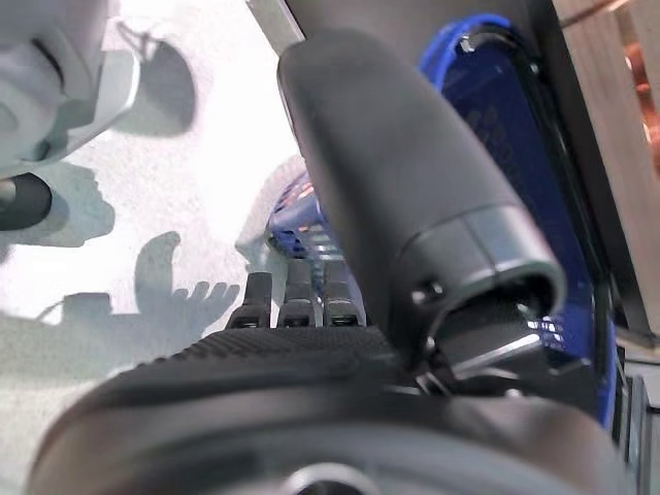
The distance between the lens and point x=430, y=132 is 2.6 inches.
Looking through the camera, point x=438, y=335 is about 2.4 inches away.
The direct distance between point x=449, y=139 and point x=430, y=168 works out to 0.4 inches.
Along the camera's viewing axis, point x=449, y=139 is 2.5 inches out.
The distance between the lens and point x=385, y=132 is 2.6 inches.
Point x=397, y=70 sits 3.0 inches from the camera.
Measured in 3D, the distance from point x=397, y=70 to point x=391, y=103 is 0.6 inches.
Point x=430, y=168 sits 2.4 inches from the camera.
